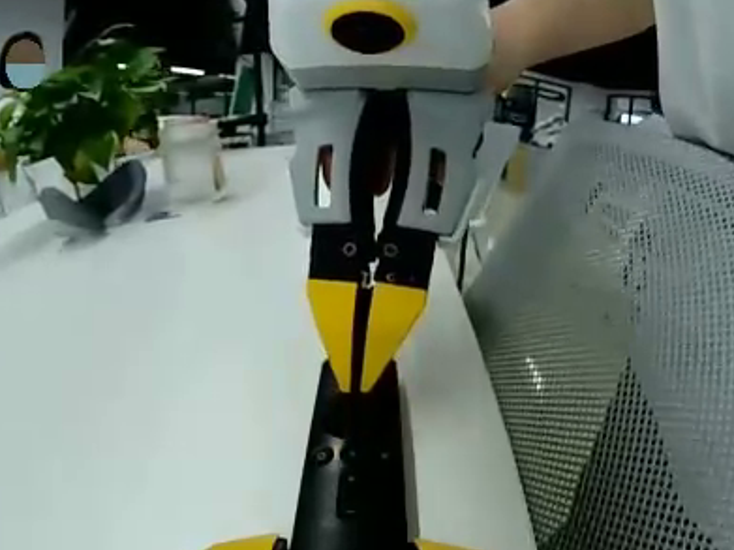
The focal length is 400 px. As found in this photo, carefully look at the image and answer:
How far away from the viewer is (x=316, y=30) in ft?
0.376

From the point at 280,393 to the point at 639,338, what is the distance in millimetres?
173

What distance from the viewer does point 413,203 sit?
0.490 feet

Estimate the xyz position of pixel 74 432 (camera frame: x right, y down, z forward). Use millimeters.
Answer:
(-148, 72, 148)

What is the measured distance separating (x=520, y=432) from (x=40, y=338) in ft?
1.095

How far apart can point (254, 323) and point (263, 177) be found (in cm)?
60.0

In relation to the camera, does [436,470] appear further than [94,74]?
No

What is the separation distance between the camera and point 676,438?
10.6 cm

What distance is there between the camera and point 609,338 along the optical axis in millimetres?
162

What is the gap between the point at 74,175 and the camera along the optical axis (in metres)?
0.481

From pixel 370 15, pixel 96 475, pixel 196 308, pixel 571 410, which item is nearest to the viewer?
pixel 370 15

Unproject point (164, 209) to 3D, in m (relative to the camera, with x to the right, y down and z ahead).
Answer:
(-0.311, -0.113, 0.558)

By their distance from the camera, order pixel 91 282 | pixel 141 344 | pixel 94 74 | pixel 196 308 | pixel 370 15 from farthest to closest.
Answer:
pixel 94 74 > pixel 91 282 > pixel 196 308 > pixel 141 344 > pixel 370 15

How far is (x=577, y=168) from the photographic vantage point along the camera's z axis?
0.764 ft

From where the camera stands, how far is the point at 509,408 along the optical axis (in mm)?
199

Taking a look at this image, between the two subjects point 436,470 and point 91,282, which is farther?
point 91,282

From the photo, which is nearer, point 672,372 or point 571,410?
point 672,372

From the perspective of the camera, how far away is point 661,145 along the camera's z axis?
6.65 inches

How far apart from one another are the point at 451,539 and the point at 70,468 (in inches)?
6.64

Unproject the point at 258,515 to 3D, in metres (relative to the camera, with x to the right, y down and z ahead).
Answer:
(-0.040, 0.087, 0.122)

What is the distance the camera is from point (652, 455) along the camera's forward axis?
11.2cm

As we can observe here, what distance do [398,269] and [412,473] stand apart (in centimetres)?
8.2

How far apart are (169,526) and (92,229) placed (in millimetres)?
469
